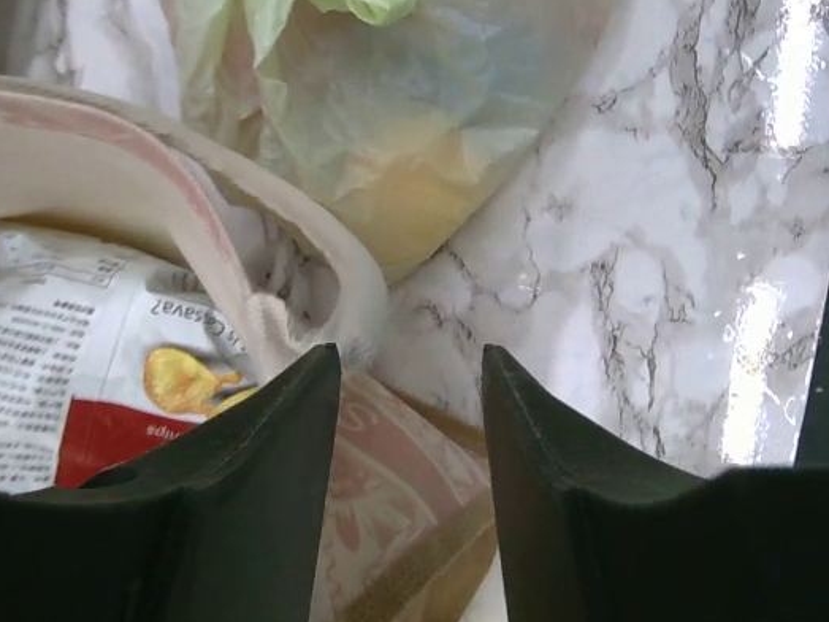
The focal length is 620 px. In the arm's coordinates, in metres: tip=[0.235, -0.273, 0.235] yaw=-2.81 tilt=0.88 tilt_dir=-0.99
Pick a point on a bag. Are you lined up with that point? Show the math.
Bag: at (381, 43)
Going straight down, the gripper lands at: (524, 302)
Offset right in the picture: about -0.049 m
Offset up in the picture: about 0.118 m
Picture right, in the arm's axes = (cos(yaw), sin(yaw)) = (cos(-2.81), sin(-2.81)) = (-0.946, -0.326)
Picture up, in the arm's axes = (-sin(yaw), cos(yaw)) = (0.326, -0.946)
Move = offset right * picture right + offset up * picture up = -0.049 * (-0.946, -0.326) + 0.118 * (0.326, -0.946) = (0.085, -0.096) m
Target = tip + move = (0.235, -0.273) + (0.085, -0.096) = (0.320, -0.369) m
Distance to move = sqrt(0.085^2 + (-0.096)^2) = 0.128 m
Lined up (within 0.02 m)? 0.128 >= 0.02, so no
